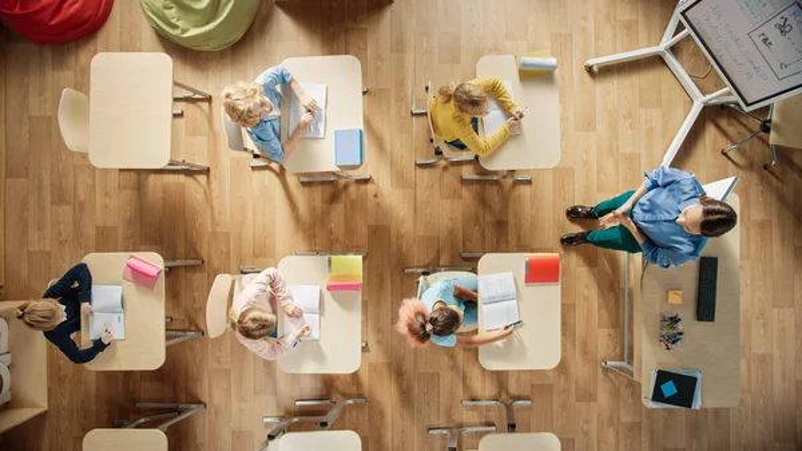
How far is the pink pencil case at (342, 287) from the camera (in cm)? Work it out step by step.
Endpoints: (326, 286), (361, 286)
Physical size ≈ 20.2 cm
Size in the image = 361 - 326 = 35 px
Focal length ≈ 440 px
Depth = focal length · physical size / size in the image = 440 · 20.2 / 35 = 253.9 cm
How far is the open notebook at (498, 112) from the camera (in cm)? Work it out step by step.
Endpoints: (502, 81), (513, 135)
Physical size ≈ 32.0 cm
Size in the image = √((513 - 502)² + (135 - 81)²) = 55 px
Depth = focal length · physical size / size in the image = 440 · 32.0 / 55 = 256.0 cm
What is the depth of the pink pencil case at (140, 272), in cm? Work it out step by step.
Endpoints: (125, 265), (158, 279)
Physical size ≈ 21.4 cm
Size in the image = √((158 - 125)² + (279 - 265)²) = 36 px
Depth = focal length · physical size / size in the image = 440 · 21.4 / 36 = 261.6 cm
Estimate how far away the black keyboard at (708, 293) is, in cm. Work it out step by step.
Endpoints: (708, 256), (705, 321)
Physical size ≈ 37.4 cm
Size in the image = √((708 - 705)² + (321 - 256)²) = 65 px
Depth = focal length · physical size / size in the image = 440 · 37.4 / 65 = 253.2 cm
